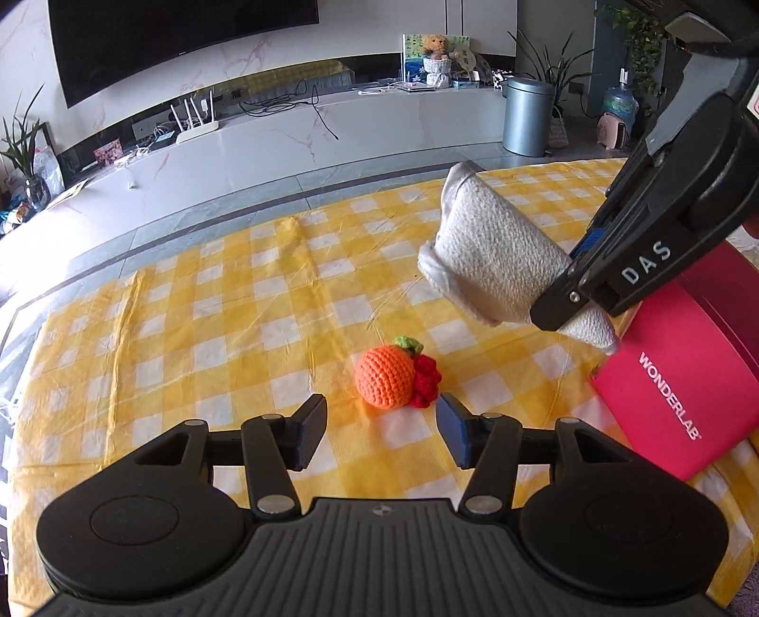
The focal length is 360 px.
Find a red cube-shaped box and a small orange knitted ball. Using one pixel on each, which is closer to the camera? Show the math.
Red cube-shaped box: at (681, 384), depth ≈ 14.5 cm
Small orange knitted ball: at (385, 369), depth ≈ 20.8 cm
Compare the depths: 14.5 < 20.8
Closer: red cube-shaped box
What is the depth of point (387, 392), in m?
0.207
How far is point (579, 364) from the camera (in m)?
0.241
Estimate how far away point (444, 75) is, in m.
1.450
